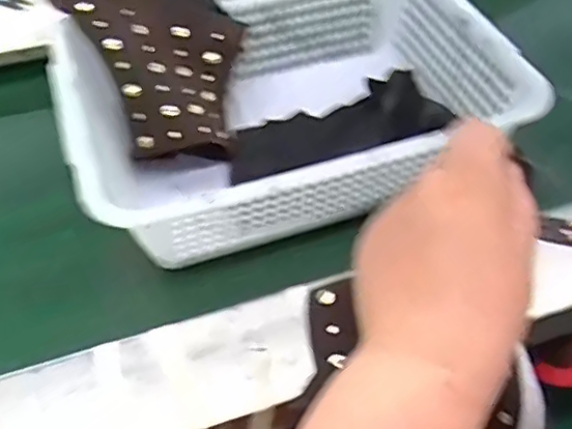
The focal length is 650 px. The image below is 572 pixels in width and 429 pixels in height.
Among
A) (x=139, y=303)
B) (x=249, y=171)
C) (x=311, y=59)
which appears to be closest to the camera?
(x=139, y=303)

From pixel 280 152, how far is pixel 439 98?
0.570 ft

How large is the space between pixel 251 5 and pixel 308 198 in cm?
26.0

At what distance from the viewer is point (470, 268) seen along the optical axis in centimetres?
25.2

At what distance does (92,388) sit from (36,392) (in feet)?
0.127

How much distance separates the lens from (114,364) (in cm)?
47.1

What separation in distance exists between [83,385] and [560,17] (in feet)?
2.993

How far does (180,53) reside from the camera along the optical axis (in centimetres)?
62.5

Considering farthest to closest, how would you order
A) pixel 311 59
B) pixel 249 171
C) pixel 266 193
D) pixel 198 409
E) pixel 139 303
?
pixel 311 59 > pixel 249 171 > pixel 139 303 > pixel 266 193 > pixel 198 409

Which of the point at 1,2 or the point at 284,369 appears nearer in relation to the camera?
the point at 284,369

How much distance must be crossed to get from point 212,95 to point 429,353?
43.6 cm

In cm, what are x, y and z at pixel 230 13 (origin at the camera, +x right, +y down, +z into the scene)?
(-5.8, -20.9, 67.1)

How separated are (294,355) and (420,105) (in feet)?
0.997

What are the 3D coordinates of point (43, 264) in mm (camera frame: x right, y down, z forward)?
(-215, 44, 581)

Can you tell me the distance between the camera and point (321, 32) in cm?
71.7

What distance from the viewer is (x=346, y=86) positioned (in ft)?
2.234

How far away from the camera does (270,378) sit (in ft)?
1.504

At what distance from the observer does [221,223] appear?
51.2 cm

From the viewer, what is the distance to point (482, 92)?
60.2 centimetres

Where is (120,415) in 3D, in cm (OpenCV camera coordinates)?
(-11.2, 13.6, 44.6)

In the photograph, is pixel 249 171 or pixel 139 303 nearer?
pixel 139 303

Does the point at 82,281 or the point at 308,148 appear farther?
the point at 308,148

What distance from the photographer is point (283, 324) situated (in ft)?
1.594
